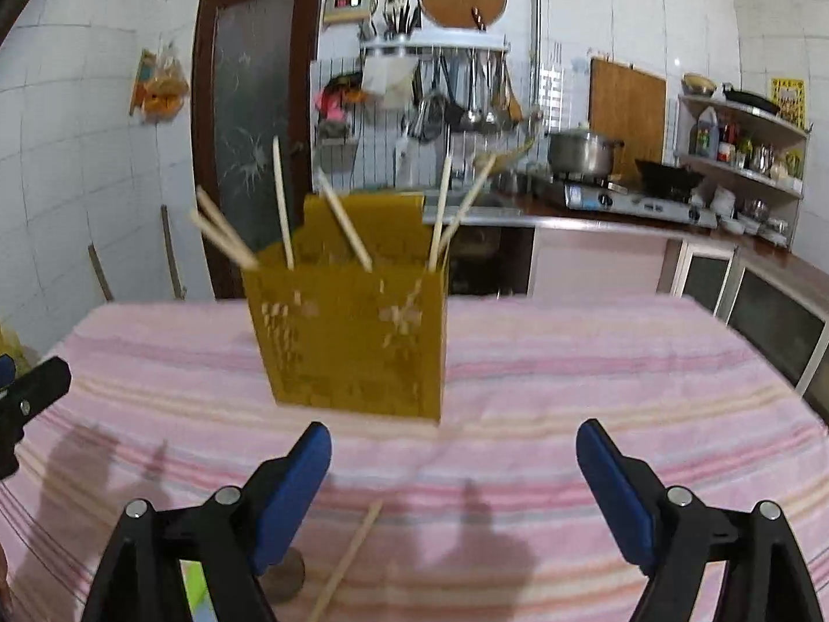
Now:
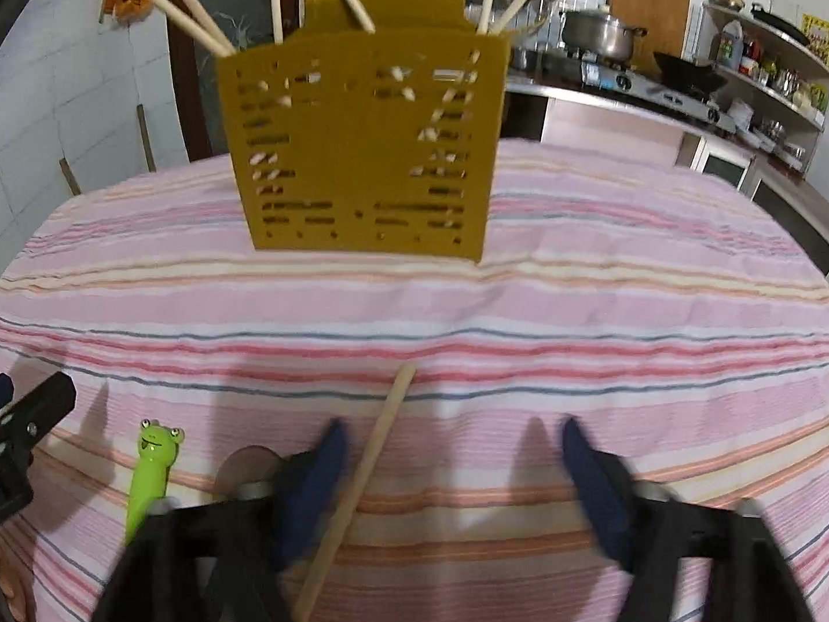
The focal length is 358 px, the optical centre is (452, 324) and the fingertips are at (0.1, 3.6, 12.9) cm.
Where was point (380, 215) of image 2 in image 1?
[364, 391]
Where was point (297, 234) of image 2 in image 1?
[306, 399]
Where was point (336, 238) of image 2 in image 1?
[334, 404]
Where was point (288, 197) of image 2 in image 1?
[299, 373]
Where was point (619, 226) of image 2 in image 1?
[558, 379]
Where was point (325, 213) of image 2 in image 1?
[325, 387]
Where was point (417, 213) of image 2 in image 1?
[390, 391]
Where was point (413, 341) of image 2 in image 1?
[383, 484]
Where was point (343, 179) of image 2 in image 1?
[336, 365]
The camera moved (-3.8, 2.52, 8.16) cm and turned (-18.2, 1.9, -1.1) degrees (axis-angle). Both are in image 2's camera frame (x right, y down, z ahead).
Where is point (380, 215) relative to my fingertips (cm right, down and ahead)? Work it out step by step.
In image 1: (364, 391)
Lens distortion: too large to triangulate
Depth by eye ≈ 19.1 cm
Right of the camera ≈ -4.0 cm
Down from the camera ≈ -6.1 cm
Offset = (right, down, depth) - fingertips = (-4.0, -6.1, 19.1) - (0.1, 3.6, 12.9) = (-4.1, -9.7, 6.2) cm
Between the fingers? no
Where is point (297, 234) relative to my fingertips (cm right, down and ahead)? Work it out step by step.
In image 1: (306, 399)
Lens distortion: too large to triangulate
Depth by eye ≈ 20.1 cm
Right of the camera ≈ -9.6 cm
Down from the camera ≈ -5.6 cm
Offset = (right, down, depth) - fingertips = (-9.6, -5.6, 20.1) - (0.1, 3.6, 12.9) = (-9.7, -9.2, 7.2) cm
Between the fingers? no
